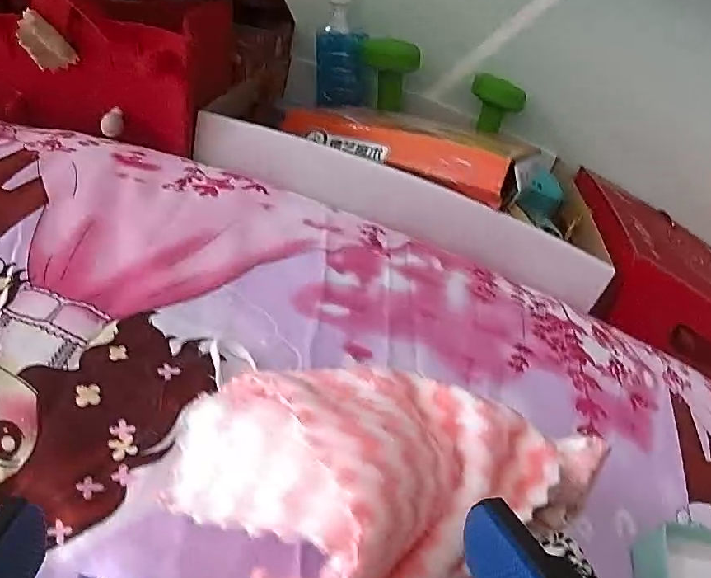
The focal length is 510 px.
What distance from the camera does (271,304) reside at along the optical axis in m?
0.304

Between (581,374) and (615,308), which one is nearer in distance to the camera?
(581,374)

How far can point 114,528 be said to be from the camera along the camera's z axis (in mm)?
169

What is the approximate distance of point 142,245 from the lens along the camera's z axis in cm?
31.0

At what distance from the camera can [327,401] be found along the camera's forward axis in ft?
0.542

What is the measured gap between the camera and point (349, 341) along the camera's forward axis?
0.300 m

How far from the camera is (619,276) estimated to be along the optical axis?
50.7 centimetres

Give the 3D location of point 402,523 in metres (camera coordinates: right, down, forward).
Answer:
(0.016, 0.070, 0.142)

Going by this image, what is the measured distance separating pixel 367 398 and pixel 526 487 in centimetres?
7.9

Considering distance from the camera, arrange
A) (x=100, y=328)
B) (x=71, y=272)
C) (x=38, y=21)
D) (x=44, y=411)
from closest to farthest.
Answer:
(x=44, y=411) → (x=100, y=328) → (x=71, y=272) → (x=38, y=21)

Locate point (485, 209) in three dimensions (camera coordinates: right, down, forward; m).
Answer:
(0.115, -0.071, 0.431)

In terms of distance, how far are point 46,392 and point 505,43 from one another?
679 mm

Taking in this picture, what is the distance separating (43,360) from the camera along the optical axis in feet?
0.709

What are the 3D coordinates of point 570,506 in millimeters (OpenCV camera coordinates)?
(105, 95, 207)

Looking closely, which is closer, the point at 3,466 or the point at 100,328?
the point at 3,466

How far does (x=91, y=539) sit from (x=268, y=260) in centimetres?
21.5

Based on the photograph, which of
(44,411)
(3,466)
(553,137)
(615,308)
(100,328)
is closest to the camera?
(3,466)

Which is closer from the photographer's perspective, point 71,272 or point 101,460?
point 101,460

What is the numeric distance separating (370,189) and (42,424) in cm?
32.5

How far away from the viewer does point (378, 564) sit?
13.1 centimetres

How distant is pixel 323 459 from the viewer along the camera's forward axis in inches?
5.59

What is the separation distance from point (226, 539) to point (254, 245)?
0.210 m

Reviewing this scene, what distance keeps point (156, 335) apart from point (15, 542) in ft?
0.626
